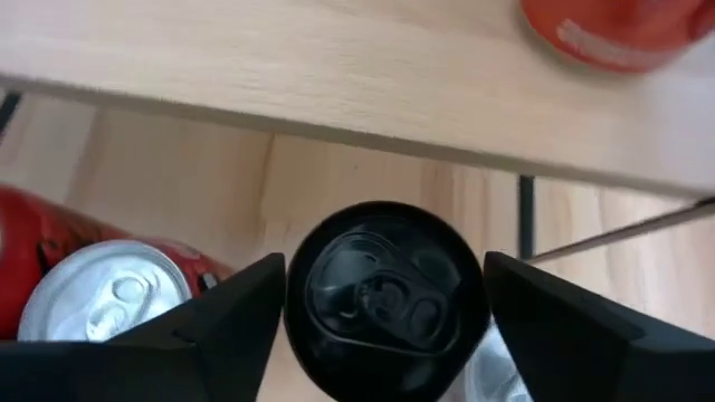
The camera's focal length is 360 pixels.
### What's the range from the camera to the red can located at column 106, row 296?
12.3cm

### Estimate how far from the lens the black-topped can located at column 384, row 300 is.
9.5cm

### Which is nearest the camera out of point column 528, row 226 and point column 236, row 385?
point column 236, row 385

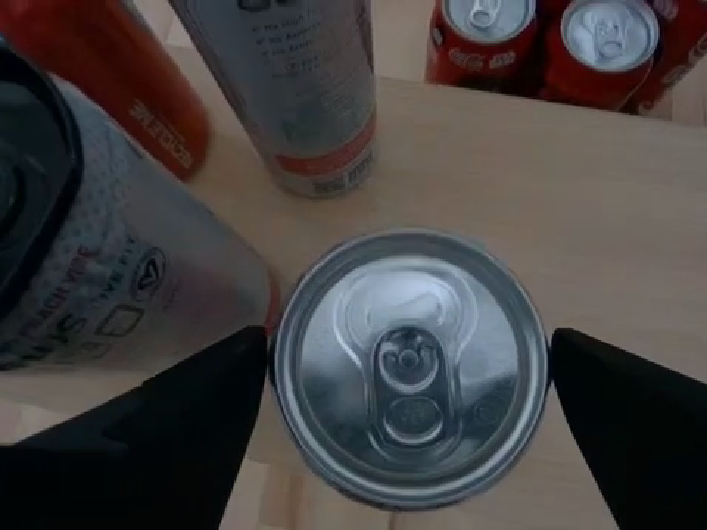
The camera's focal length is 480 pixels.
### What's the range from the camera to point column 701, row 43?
28.5cm

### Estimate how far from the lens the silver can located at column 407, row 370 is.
10.2cm

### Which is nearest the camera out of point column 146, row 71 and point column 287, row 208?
point column 146, row 71

